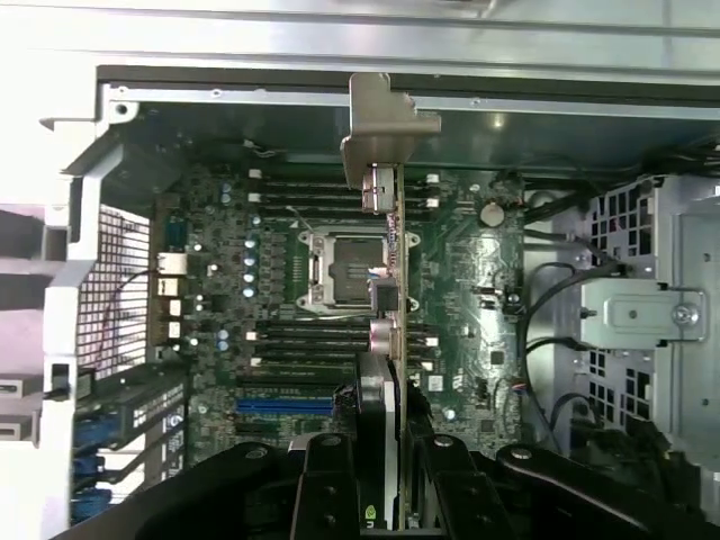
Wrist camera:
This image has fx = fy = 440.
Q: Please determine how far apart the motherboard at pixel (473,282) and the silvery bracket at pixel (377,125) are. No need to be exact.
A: I'd say 280 mm.
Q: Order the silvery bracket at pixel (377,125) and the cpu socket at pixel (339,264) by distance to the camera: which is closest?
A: The silvery bracket.
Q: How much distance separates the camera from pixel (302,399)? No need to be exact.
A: Roughly 377 mm.
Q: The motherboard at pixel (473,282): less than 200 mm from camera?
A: No
